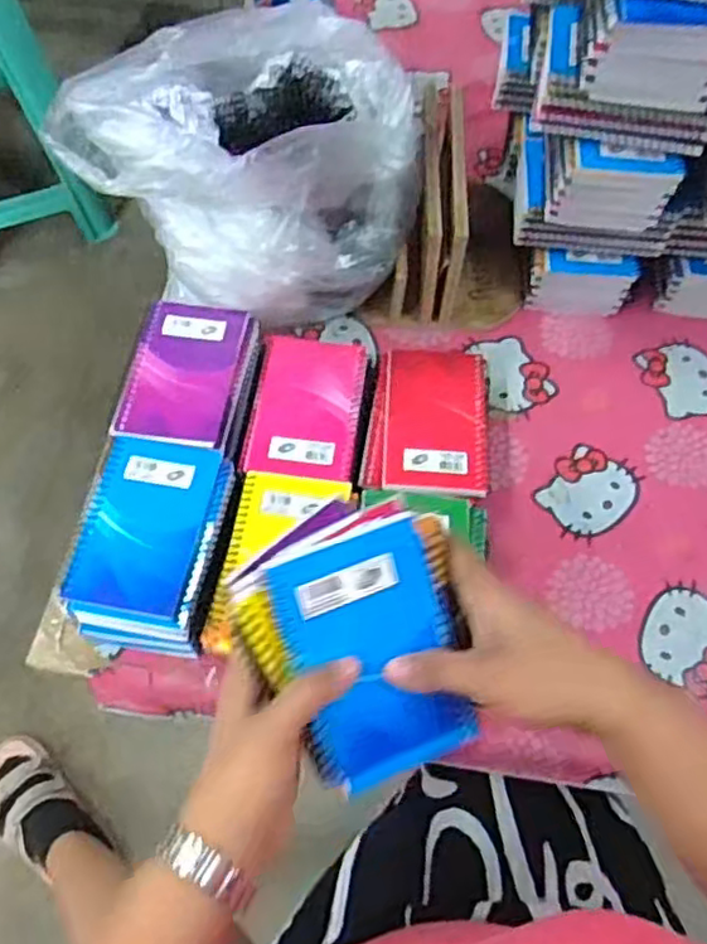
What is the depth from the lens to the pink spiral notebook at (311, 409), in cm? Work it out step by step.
Edge pixels: (315, 340), (297, 476)
Actual size parallel to the image plane ~ 11.3 cm
Size in the image = sqrt((315 - 297)**2 + (476 - 340)**2) = 137 px
Focal length ~ 780 px
Distance = focal length * actual size / size in the image = 780 * 11.3 / 137 = 64.3 cm
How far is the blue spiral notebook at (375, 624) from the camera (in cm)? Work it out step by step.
Edge pixels: (338, 537), (407, 771)
Actual size parallel to the image plane ~ 13.1 cm
Size in the image = sqrt((407 - 338)**2 + (771 - 537)**2) = 244 px
Distance = focal length * actual size / size in the image = 780 * 13.1 / 244 = 41.9 cm
